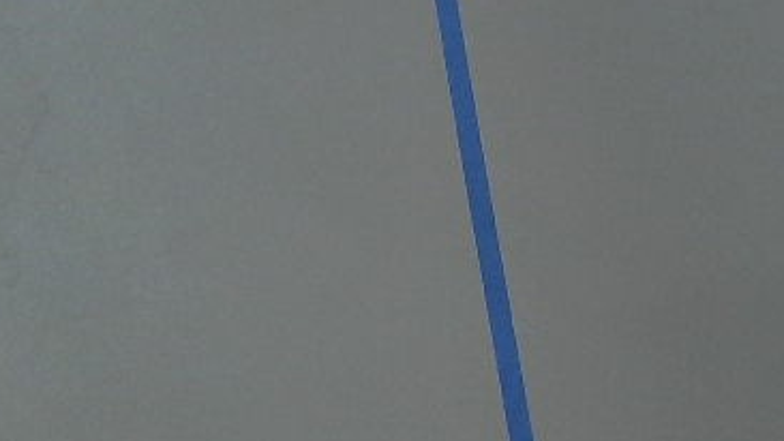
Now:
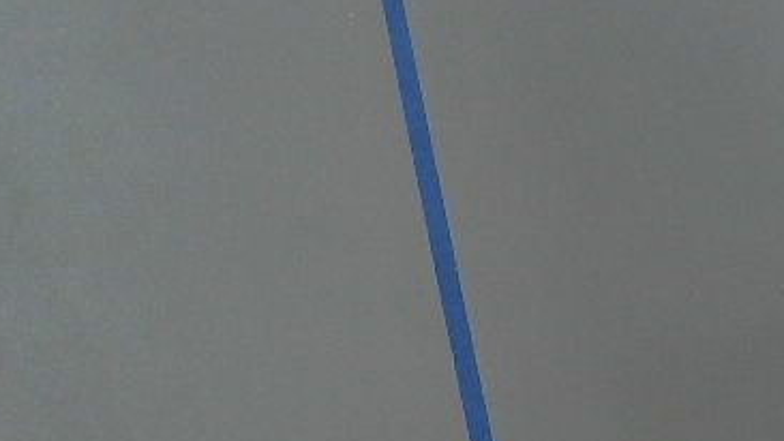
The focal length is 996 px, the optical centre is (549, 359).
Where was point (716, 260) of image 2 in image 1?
[761, 196]
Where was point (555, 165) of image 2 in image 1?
[597, 92]
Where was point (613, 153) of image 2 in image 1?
[658, 80]
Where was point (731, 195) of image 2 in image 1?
[779, 130]
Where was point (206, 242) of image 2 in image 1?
[230, 159]
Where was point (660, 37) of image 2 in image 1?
out of view
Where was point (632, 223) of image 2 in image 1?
[675, 155]
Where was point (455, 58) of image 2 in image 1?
out of view
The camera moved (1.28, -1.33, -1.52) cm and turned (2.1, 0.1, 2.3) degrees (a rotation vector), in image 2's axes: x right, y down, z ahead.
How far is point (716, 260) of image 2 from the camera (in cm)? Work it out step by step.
In image 1: (761, 196)
Lens distortion: small
Without the rotation = (761, 196) rotated by (-2.1, -0.1, -2.3) degrees = (752, 225)
Disparity in x = 752 − 716 = 36 px
Pixels from centre = 752 − 549 = 203 px
Depth = (focal length × move right − pixels from centre × move ahead) ÷ disparity = (996 × 1.28 − 203 × (-1.52)) ÷ 36 = (1274.88 − (-308.56)) ÷ 36 = 1583.44 ÷ 36 = 44.0 cm
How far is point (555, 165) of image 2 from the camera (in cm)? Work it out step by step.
In image 1: (597, 92)
Lens distortion: small
Without the rotation = (597, 92) rotated by (-2.1, -0.1, -2.3) degrees = (585, 129)
Disparity in y = 129 − 165 = -36 px
Pixels from centre = 129 − 359 = -230 px
Depth = (focal length × move down − pixels from centre × move ahead) ÷ disparity = (996 × (-1.33) − (-230) × (-1.52)) ÷ (-36) = (-1324.68 − 349.6) ÷ (-36) = -1674.28 ÷ (-36) = 46.5 cm
